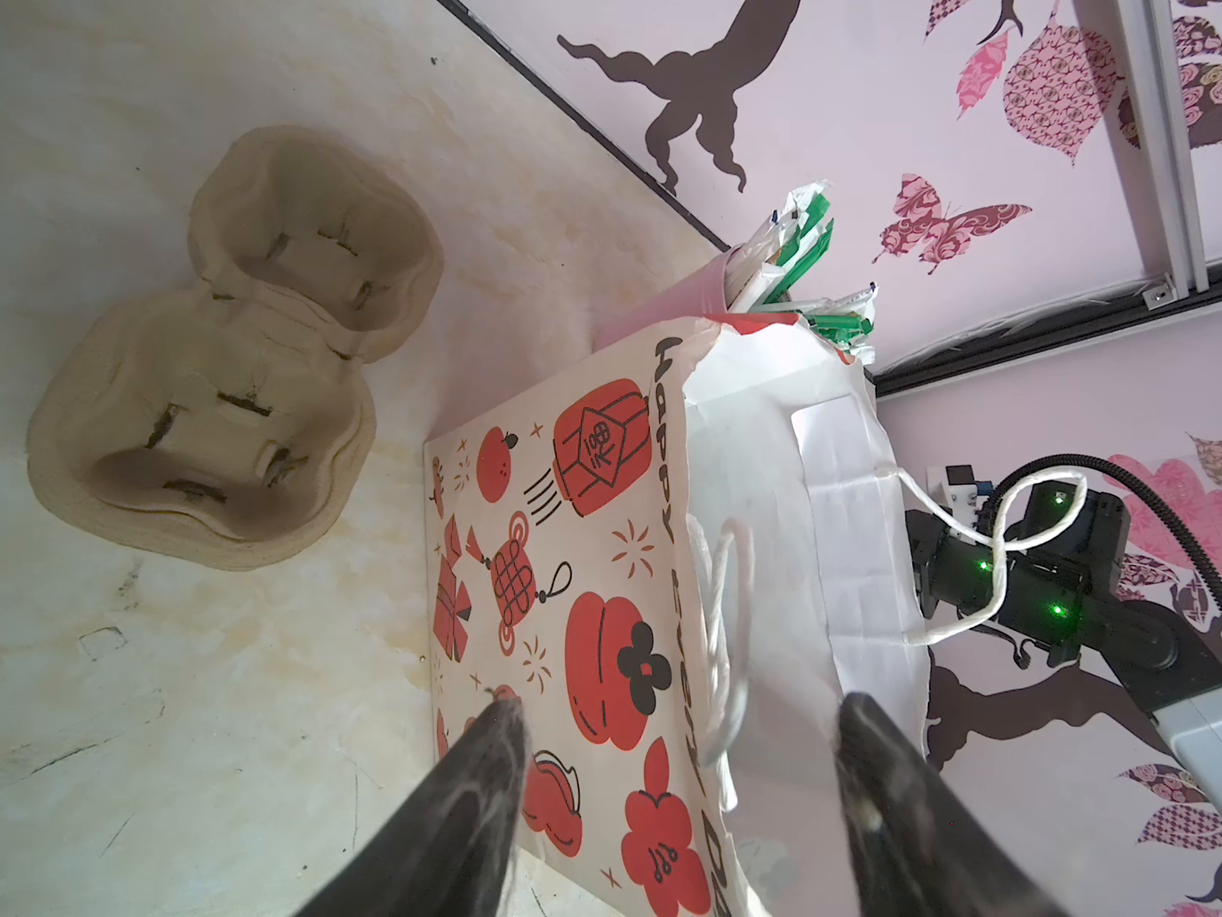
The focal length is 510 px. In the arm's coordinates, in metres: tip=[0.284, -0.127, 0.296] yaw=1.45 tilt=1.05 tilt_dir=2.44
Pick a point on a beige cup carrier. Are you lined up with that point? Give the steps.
Beige cup carrier: pixel (227, 380)
Going straight down, the gripper lands at: (321, 669)
Offset right in the picture ~ -0.073 m
Offset up in the picture ~ 0.128 m
Picture right, in the arm's axes = (cos(yaw), sin(yaw)) = (cos(1.45), sin(1.45)) = (0.121, 0.993)
Picture up, in the arm's axes = (-sin(yaw), cos(yaw)) = (-0.993, 0.121)
Move = offset right * picture right + offset up * picture up = -0.073 * (0.121, 0.993) + 0.128 * (-0.993, 0.121) = (-0.136, -0.057) m
Goal = tip + move = (0.284, -0.127) + (-0.136, -0.057) = (0.148, -0.184) m
Length of the move = sqrt((-0.136)**2 + (-0.057)**2) = 0.147 m
Lined up (within 0.02 m)? 0.147 >= 0.02, so no
